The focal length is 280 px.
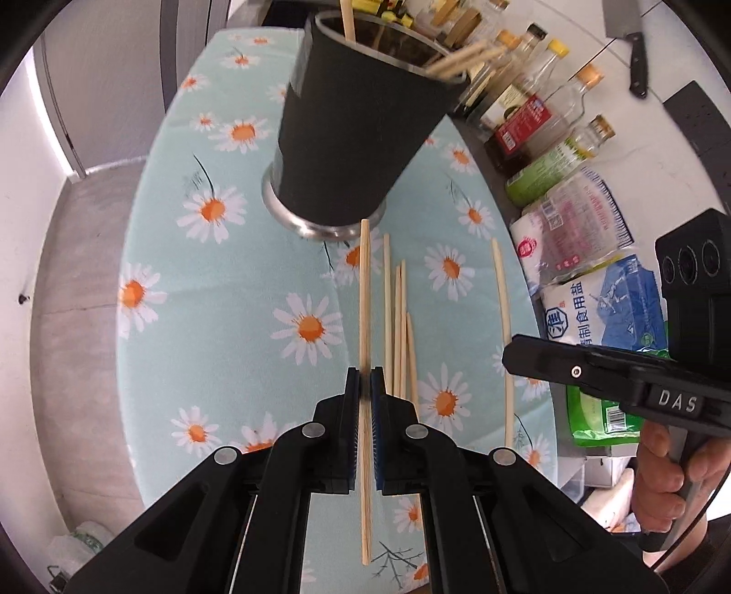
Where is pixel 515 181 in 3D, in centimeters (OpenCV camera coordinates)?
(22.2, -18.7, 35.2)

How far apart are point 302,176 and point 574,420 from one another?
0.423m

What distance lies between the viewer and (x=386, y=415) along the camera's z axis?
86 mm

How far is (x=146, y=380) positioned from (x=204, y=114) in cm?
28.5

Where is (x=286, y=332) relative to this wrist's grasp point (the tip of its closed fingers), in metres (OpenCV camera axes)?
(-0.060, -0.015, 0.072)

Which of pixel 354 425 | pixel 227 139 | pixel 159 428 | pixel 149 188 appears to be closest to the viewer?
pixel 354 425

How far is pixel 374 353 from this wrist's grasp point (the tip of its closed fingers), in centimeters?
9.1

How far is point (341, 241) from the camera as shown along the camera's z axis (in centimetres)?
24.0

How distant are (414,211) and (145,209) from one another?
26.7 cm

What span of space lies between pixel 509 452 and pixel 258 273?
0.200m

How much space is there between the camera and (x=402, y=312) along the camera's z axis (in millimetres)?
239

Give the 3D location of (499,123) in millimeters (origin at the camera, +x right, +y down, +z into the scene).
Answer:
(217, -300, 355)

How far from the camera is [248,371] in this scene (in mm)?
184

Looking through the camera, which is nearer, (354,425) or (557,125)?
(354,425)

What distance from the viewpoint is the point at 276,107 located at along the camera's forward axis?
26.4cm

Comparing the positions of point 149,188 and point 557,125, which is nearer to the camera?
point 149,188

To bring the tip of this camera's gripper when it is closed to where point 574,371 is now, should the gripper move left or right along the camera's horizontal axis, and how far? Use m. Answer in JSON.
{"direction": "right", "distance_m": 0.097}

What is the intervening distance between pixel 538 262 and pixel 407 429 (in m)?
0.313

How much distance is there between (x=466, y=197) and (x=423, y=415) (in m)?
0.265

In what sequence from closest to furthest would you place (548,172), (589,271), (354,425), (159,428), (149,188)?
1. (354,425)
2. (159,428)
3. (149,188)
4. (589,271)
5. (548,172)

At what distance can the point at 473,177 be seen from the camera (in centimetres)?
34.6

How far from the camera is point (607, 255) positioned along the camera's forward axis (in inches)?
8.53

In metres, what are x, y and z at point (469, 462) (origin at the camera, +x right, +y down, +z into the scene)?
(0.030, 0.045, 0.069)

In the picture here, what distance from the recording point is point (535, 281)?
12.21 inches

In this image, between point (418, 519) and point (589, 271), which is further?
point (589, 271)

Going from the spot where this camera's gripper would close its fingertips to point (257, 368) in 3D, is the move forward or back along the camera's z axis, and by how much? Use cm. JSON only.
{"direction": "forward", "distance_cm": 5.6}

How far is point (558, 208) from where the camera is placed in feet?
0.888
